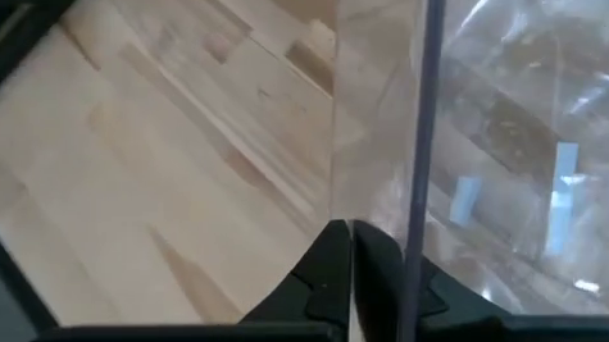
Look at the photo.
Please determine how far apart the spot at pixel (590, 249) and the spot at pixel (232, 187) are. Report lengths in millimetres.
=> They're about 274 millimetres apart.
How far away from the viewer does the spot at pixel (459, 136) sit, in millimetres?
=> The camera is 303 millimetres from the spot at pixel (459, 136).
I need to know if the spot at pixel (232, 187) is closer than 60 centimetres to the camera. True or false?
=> True.
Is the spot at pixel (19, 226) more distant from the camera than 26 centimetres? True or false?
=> True.
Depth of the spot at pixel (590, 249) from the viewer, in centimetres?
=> It's roughly 28.2 centimetres from the lens.
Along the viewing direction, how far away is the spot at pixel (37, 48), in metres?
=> That's 0.438 metres.
